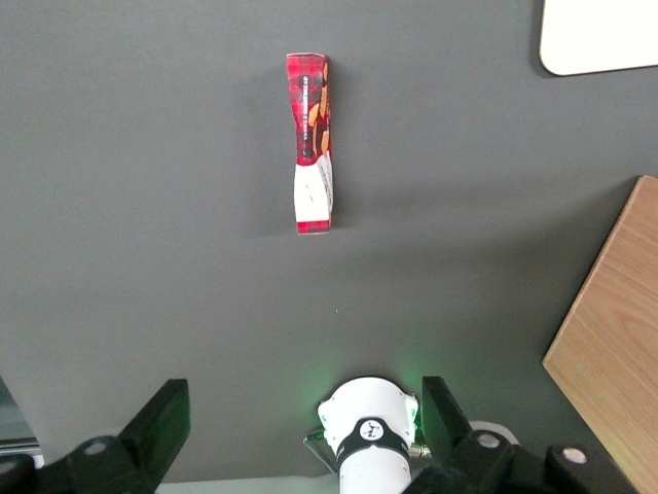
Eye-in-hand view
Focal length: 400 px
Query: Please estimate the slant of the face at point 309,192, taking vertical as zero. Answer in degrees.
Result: about 88 degrees
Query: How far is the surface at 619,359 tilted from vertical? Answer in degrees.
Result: about 1 degree
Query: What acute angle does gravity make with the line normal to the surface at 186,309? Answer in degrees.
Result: about 0 degrees
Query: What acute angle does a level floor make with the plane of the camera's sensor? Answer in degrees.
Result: about 24 degrees
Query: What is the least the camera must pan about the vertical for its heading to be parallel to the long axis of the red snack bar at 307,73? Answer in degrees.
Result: about 3 degrees
